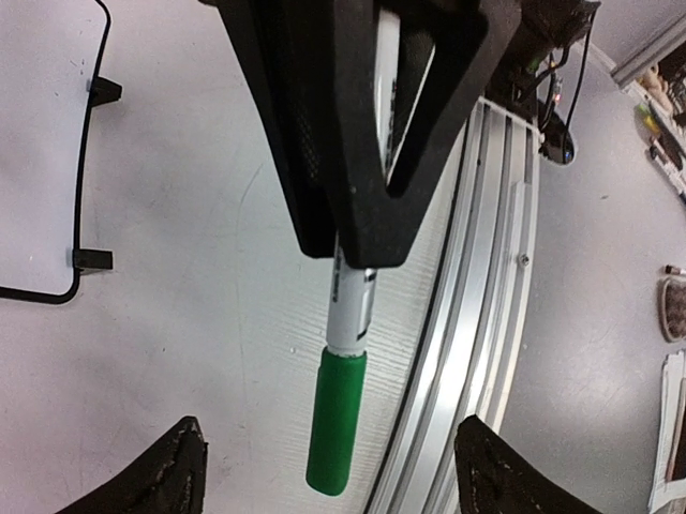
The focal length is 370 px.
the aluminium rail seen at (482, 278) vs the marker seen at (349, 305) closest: marker
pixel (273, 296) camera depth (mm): 263
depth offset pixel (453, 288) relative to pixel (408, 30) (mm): 211
